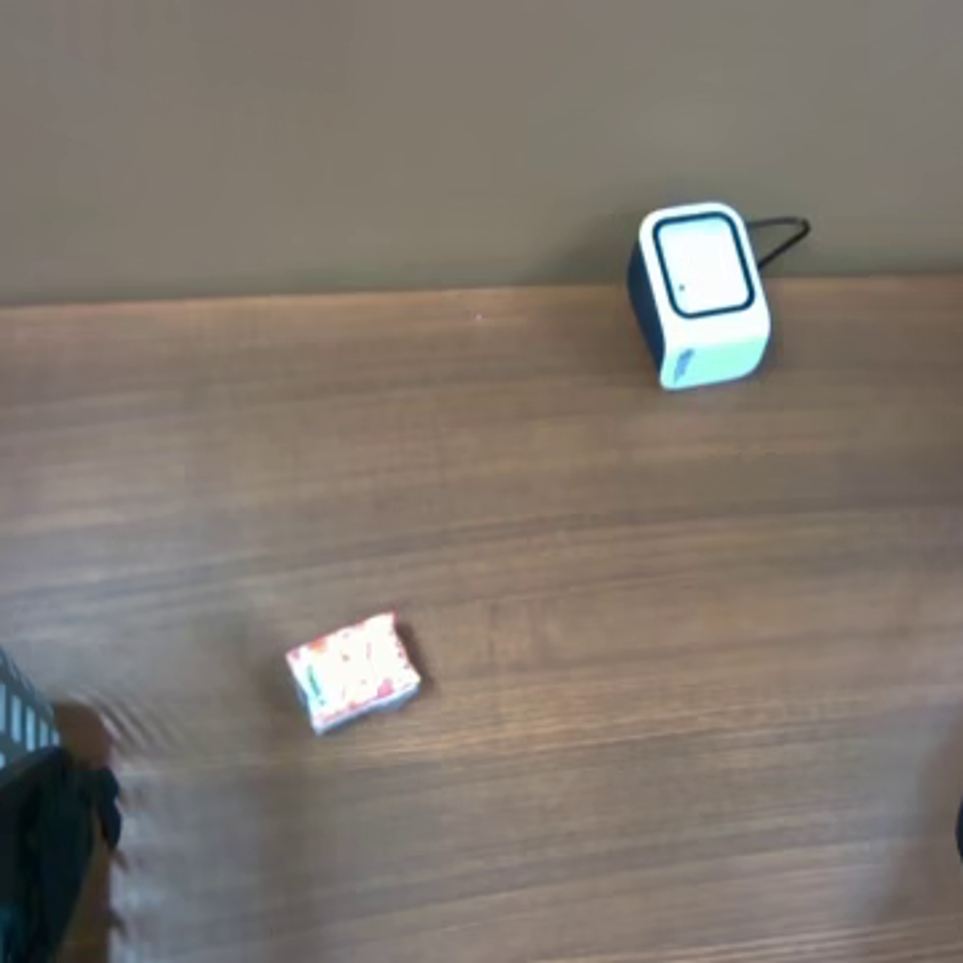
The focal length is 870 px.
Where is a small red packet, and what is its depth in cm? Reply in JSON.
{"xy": [351, 667], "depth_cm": 54.1}
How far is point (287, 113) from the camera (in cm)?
57.7
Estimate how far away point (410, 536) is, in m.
0.623
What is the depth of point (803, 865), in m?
0.539
